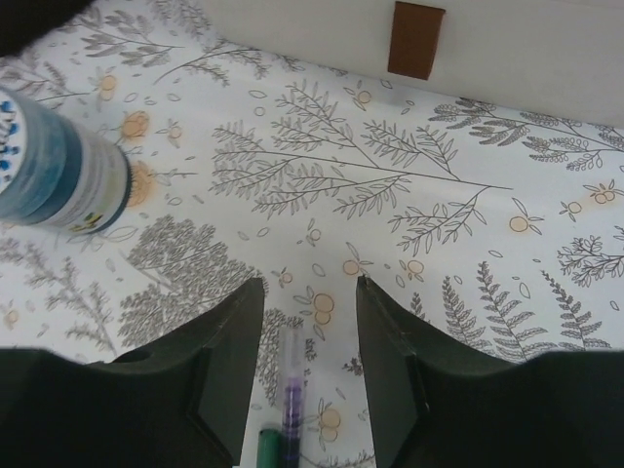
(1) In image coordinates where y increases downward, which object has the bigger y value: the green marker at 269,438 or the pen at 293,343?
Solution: the green marker
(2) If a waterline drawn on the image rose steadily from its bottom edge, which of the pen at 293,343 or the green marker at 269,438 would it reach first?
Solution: the green marker
